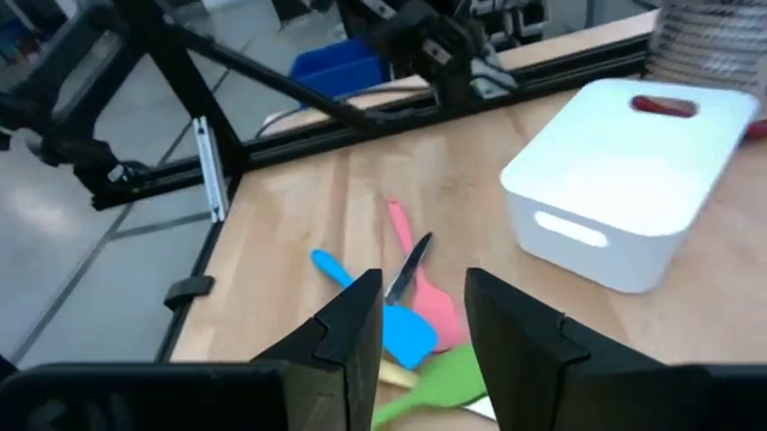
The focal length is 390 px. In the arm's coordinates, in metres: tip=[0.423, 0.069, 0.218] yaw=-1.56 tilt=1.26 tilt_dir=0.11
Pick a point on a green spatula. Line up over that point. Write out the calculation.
Green spatula: pixel (451, 383)
Where the gripper would land: below the image
Gap right in the image ≈ -0.022 m
Gap up in the image ≈ 0.073 m
Image right, in the arm's axes = (cos(yaw), sin(yaw)) = (cos(-1.56), sin(-1.56)) = (0.011, -1.000)
Image up, in the arm's axes = (-sin(yaw), cos(yaw)) = (1.000, 0.011)
Move = gap right × image right + gap up × image up = -0.022 × (0.011, -1.000) + 0.073 × (1.000, 0.011) = (0.073, 0.023) m
Target = tip + move = (0.423, 0.069) + (0.073, 0.023) = (0.496, 0.092) m
Distance to move = √(0.073² + 0.023²) = 0.077 m
Already lined up (within 0.02 m)? 0.077 ≥ 0.02, so no
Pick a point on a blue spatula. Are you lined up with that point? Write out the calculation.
Blue spatula: pixel (409, 333)
Where the gripper would land: below the image
Gap right in the image ≈ -0.047 m
Gap up in the image ≈ 0.108 m
Image right, in the arm's axes = (cos(yaw), sin(yaw)) = (cos(-1.56), sin(-1.56)) = (0.011, -1.000)
Image up, in the arm's axes = (-sin(yaw), cos(yaw)) = (1.000, 0.011)
Move = gap right × image right + gap up × image up = -0.047 × (0.011, -1.000) + 0.108 × (1.000, 0.011) = (0.107, 0.048) m
Target = tip + move = (0.423, 0.069) + (0.107, 0.048) = (0.530, 0.117) m
Distance to move = √(0.107² + 0.048²) = 0.117 m
Lined up (within 0.02 m)? 0.117 ≥ 0.02, so no
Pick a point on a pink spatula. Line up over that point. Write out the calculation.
Pink spatula: pixel (433, 301)
Where the gripper would land: below the image
Gap right in the image ≈ -0.029 m
Gap up in the image ≈ 0.155 m
Image right, in the arm's axes = (cos(yaw), sin(yaw)) = (cos(-1.56), sin(-1.56)) = (0.011, -1.000)
Image up, in the arm's axes = (-sin(yaw), cos(yaw)) = (1.000, 0.011)
Move = gap right × image right + gap up × image up = -0.029 × (0.011, -1.000) + 0.155 × (1.000, 0.011) = (0.155, 0.031) m
Target = tip + move = (0.423, 0.069) + (0.155, 0.031) = (0.578, 0.100) m
Distance to move = √(0.155² + 0.031²) = 0.158 m
Already lined up (within 0.02 m)? 0.158 ≥ 0.02, so no
